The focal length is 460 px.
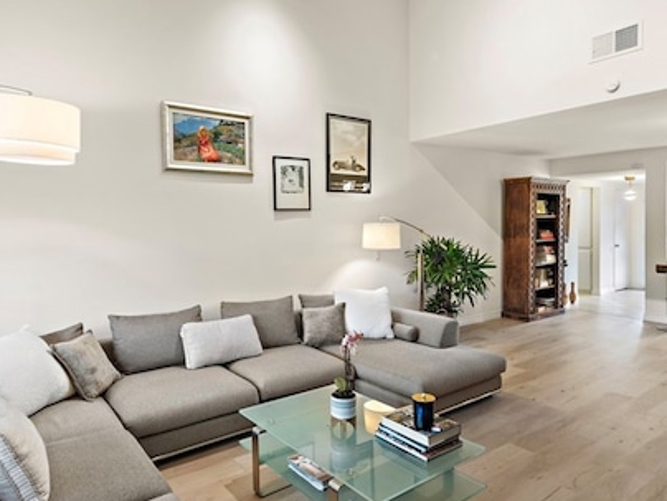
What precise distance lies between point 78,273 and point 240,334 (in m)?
1.28

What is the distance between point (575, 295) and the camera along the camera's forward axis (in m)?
8.12

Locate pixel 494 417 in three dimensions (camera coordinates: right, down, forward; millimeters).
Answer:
(1168, 1205, 3450)

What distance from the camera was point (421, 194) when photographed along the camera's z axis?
5.67 metres

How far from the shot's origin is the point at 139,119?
3.60 metres

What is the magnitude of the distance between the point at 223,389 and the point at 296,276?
1.74 m

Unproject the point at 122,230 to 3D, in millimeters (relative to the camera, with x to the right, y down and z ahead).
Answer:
(-1647, -160, 3560)

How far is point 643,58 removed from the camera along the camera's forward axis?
3.41 meters

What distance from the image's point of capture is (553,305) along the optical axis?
23.2 ft

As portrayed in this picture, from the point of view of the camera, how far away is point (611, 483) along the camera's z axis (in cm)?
262

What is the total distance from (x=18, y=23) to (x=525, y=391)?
474 centimetres

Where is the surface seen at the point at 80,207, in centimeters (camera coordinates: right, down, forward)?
(-188, -32, 337)

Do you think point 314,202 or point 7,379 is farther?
point 314,202

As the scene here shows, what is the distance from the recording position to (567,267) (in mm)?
7856

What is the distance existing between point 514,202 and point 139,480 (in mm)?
5963

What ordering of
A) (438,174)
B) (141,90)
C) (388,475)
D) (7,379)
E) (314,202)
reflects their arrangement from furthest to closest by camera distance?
(438,174) → (314,202) → (141,90) → (7,379) → (388,475)

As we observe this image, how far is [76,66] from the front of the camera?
10.8 ft

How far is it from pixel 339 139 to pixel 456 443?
3350 mm

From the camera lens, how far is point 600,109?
395cm

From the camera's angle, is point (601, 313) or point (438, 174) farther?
point (601, 313)

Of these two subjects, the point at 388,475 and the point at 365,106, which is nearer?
the point at 388,475

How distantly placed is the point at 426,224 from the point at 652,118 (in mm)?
2484

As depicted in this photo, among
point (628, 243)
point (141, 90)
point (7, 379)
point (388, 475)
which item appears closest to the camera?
point (388, 475)
